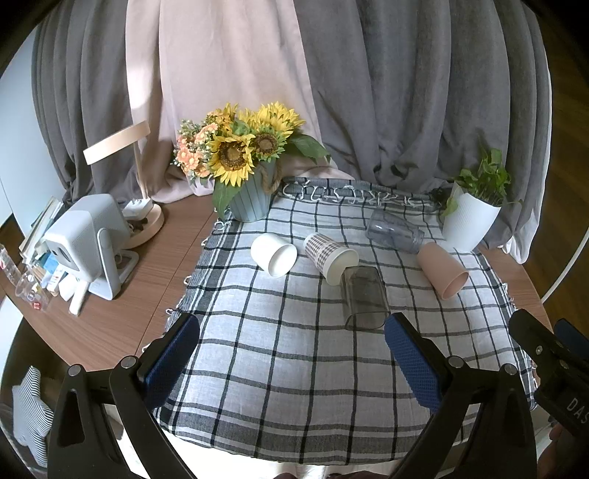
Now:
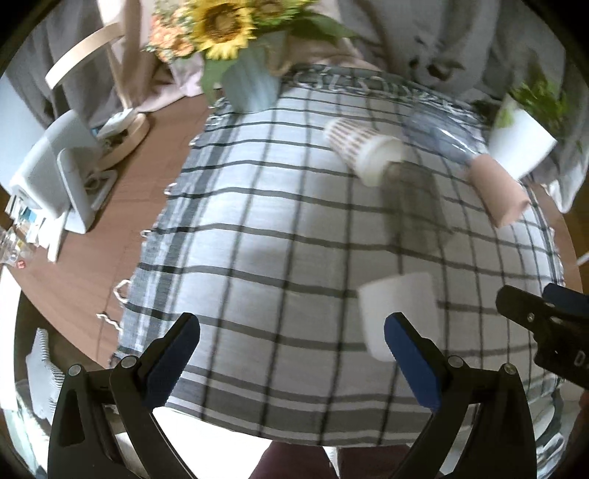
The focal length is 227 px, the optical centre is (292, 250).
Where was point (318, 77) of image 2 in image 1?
[301, 189]
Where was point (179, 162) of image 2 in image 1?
[193, 258]
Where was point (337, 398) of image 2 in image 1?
[311, 427]
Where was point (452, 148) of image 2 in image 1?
[405, 241]
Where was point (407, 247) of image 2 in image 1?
[360, 325]
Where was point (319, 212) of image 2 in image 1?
[297, 304]
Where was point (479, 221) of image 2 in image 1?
[424, 298]
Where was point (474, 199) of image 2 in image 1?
[422, 280]
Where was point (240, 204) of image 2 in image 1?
[241, 298]
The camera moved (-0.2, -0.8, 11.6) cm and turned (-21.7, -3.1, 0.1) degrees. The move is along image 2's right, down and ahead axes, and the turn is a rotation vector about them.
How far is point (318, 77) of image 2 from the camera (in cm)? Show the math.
In image 1: (301, 189)
Lens distortion: too large to triangulate
Estimated depth ≈ 37.4 cm
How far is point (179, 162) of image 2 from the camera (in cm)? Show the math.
In image 1: (193, 258)
Lens distortion: too large to triangulate
Estimated depth ≈ 31.5 cm
